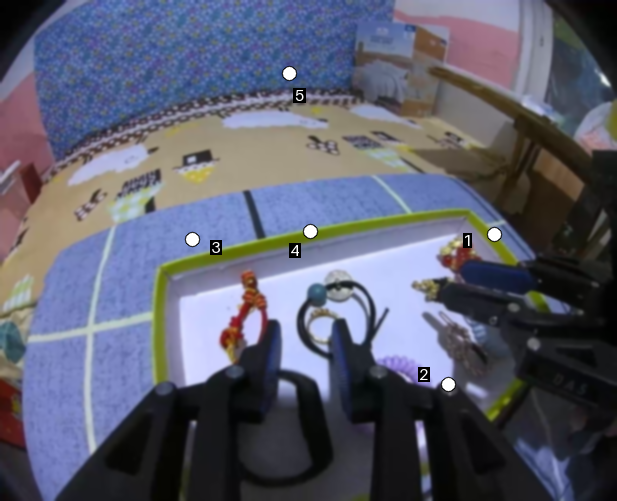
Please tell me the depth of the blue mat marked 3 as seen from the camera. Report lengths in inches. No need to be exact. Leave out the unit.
7
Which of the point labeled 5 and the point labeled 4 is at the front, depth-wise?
point labeled 4
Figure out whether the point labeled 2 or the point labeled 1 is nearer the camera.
point labeled 2
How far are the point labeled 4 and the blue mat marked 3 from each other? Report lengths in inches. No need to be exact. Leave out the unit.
4
